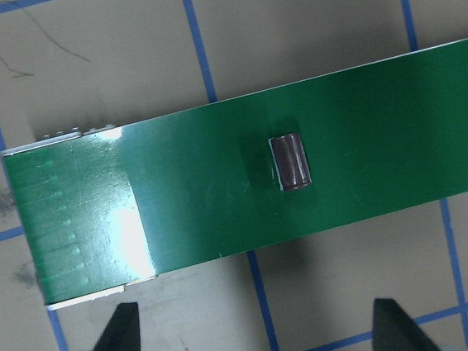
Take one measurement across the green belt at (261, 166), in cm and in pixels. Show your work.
Actual size ≈ 15.0 cm
Edges: (244, 96), (280, 241)
Size in the image = √((280 - 244)² + (241 - 96)²) = 149 px
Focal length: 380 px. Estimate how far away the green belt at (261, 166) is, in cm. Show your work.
Depth = focal length × actual size / size in the image = 380 × 15.0 / 149 = 38.3 cm
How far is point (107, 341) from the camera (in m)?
0.12
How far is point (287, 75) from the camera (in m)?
0.44
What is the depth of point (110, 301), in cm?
45.1
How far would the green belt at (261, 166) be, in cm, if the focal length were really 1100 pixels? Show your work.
Depth = focal length × actual size / size in the image = 1100 × 15.0 / 149 = 110.7 cm
